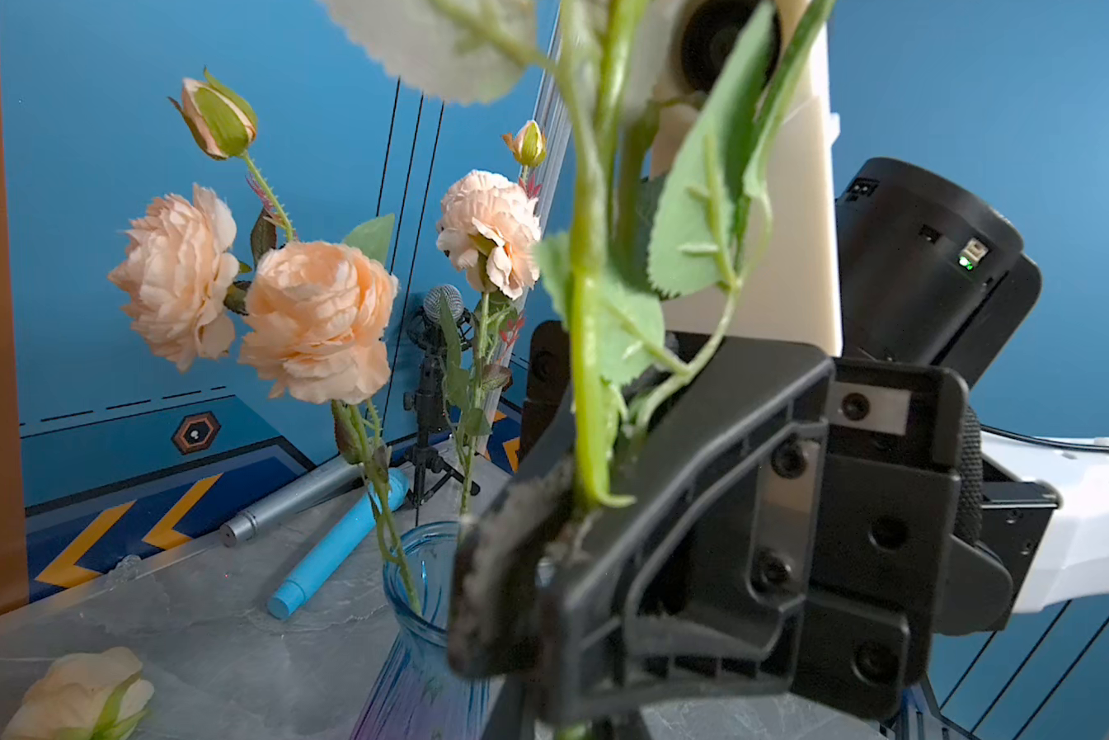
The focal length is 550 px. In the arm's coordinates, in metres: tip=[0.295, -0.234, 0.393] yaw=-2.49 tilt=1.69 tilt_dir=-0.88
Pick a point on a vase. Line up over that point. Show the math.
Vase: at (418, 727)
Going straight down, the gripper lands: below the picture
Gap right in the picture ≈ -0.026 m
Gap up in the picture ≈ 0.192 m
Picture right, in the arm's axes = (cos(yaw), sin(yaw)) = (cos(-2.49), sin(-2.49)) = (-0.795, -0.606)
Picture up, in the arm's axes = (-sin(yaw), cos(yaw)) = (0.606, -0.795)
Move = gap right × picture right + gap up × picture up = -0.026 × (-0.795, -0.606) + 0.192 × (0.606, -0.795) = (0.137, -0.137) m
New position = tip + move = (0.295, -0.234) + (0.137, -0.137) = (0.432, -0.371) m
Length of the move = √(0.137² + (-0.137)²) = 0.194 m
Already lined up (within 0.02 m)? 0.194 ≥ 0.02, so no
